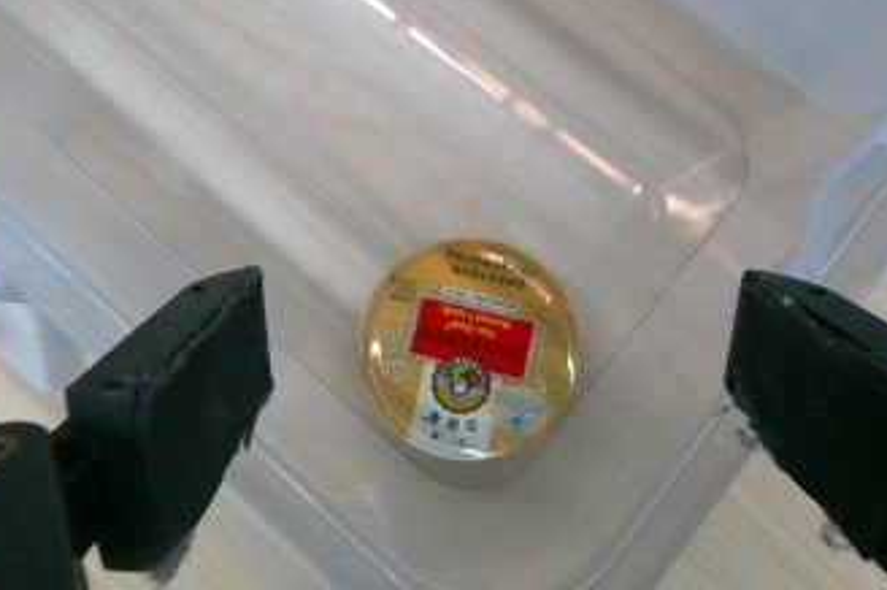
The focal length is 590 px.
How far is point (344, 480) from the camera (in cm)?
20.3
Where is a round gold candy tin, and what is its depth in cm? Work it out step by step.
Pixel: (466, 326)
Edge pixels: (438, 243), (502, 458)
Apparent span = √((502 - 438)² + (458 - 243)²) = 224 px
Real span ≈ 6.8 cm
Distance from the camera = focal length × real span / apparent span = 590 × 6.8 / 224 = 17.9 cm
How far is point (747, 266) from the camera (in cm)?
21.6
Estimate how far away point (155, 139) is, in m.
0.221
